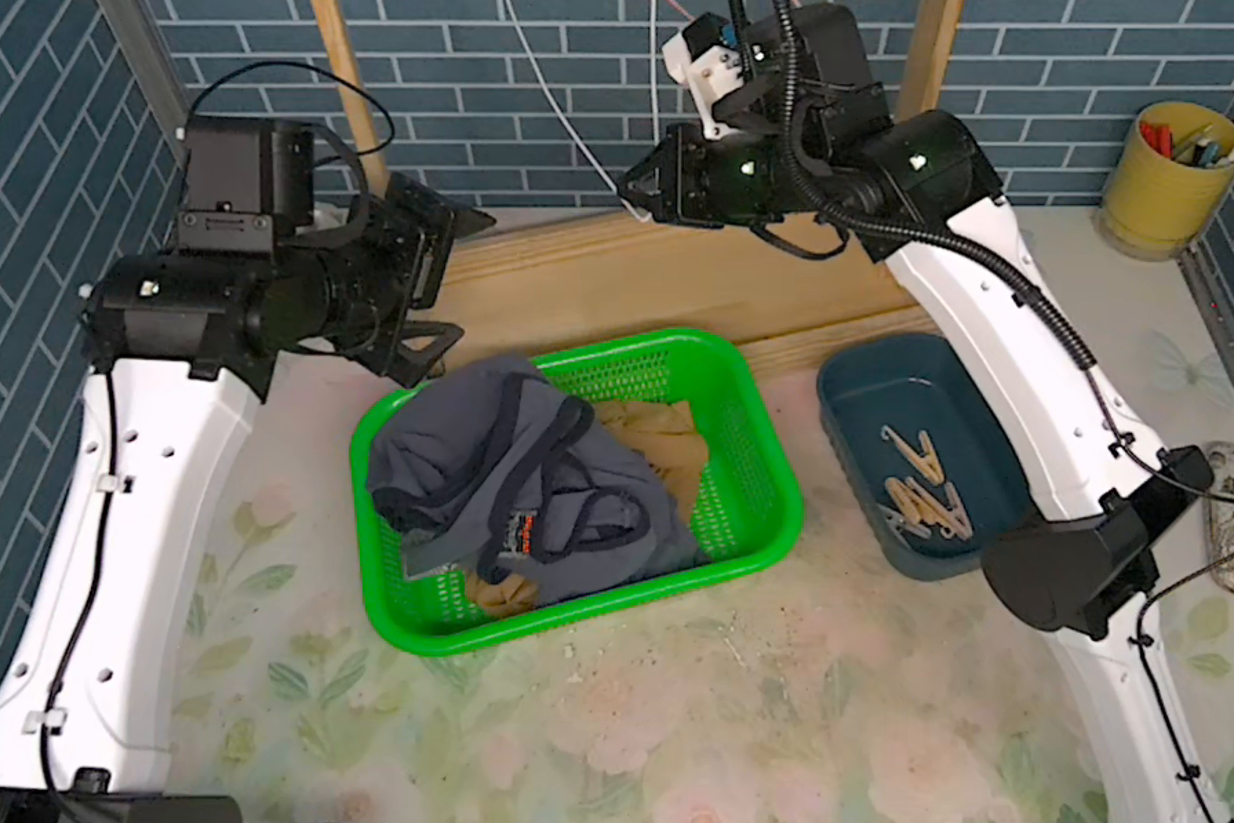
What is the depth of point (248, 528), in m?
0.972
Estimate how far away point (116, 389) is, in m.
0.457
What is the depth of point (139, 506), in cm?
43.5
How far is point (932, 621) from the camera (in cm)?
91.9
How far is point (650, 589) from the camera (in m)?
0.836
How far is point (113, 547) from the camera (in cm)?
42.6
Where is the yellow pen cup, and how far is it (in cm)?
(1167, 184), 112.1 cm
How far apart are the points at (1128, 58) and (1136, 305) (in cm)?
28.4
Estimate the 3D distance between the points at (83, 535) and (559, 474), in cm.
46.4
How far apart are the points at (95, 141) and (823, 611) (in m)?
0.840
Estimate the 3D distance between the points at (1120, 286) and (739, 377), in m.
0.514
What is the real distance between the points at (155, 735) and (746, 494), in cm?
62.8
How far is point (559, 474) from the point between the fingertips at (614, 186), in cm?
25.8
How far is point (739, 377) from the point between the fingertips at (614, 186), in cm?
28.4
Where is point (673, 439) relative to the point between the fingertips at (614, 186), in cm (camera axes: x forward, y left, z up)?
21.7, -4.5, -21.9
